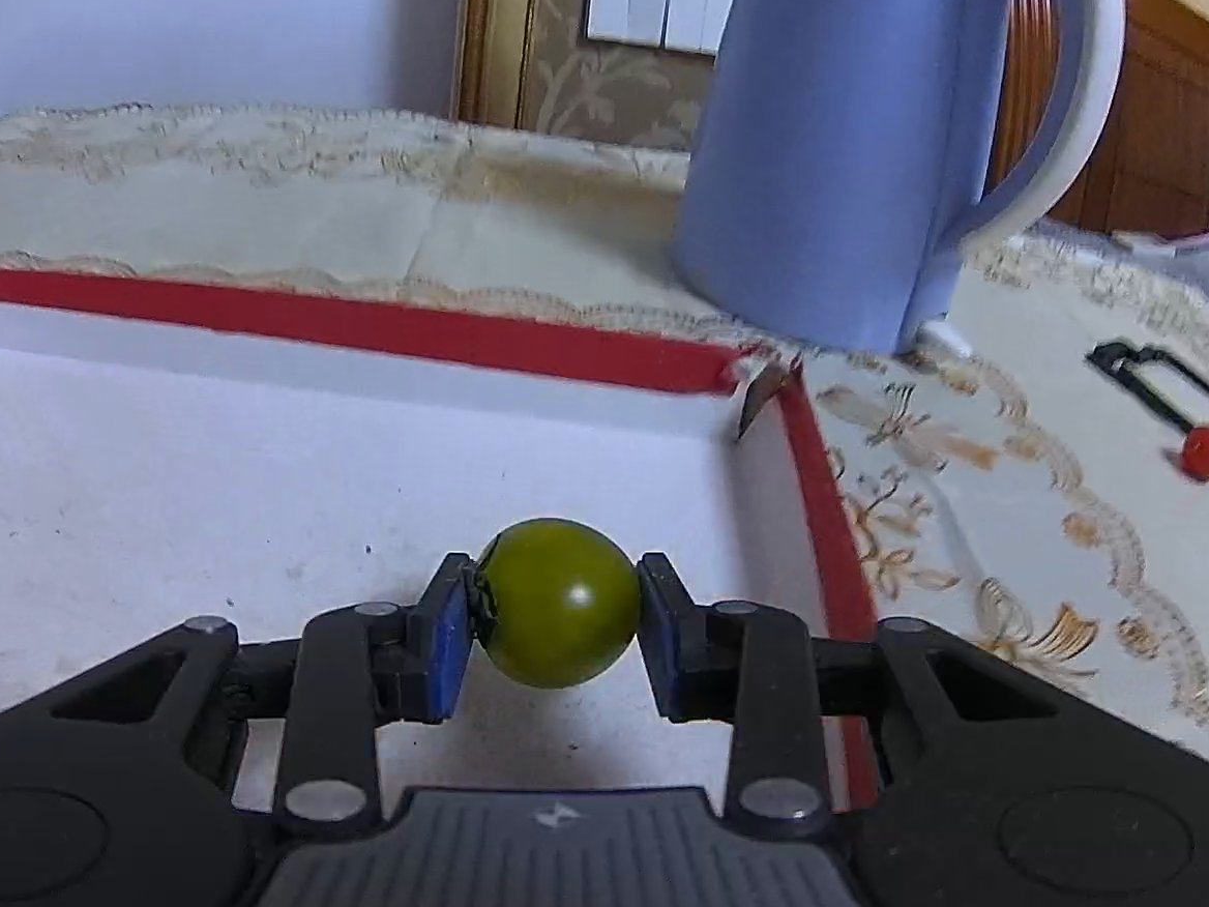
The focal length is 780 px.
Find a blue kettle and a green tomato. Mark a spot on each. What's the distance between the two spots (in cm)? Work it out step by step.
Blue kettle: pixel (830, 213), depth: about 30.8 cm
Green tomato: pixel (554, 592), depth: about 12.6 cm
Offset across the image: about 15.9 cm
Depth offset = 30.8 - 12.6 = 18.2 cm
Distance = sqrt(offset across the image^2 + depth offset^2) = sqrt(15.9^2 + 18.2^2) = 24.2 cm
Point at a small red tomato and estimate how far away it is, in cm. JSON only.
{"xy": [1204, 457], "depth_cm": 27.1}
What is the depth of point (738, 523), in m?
0.223
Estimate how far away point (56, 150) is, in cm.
46.6
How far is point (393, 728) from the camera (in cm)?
15.6
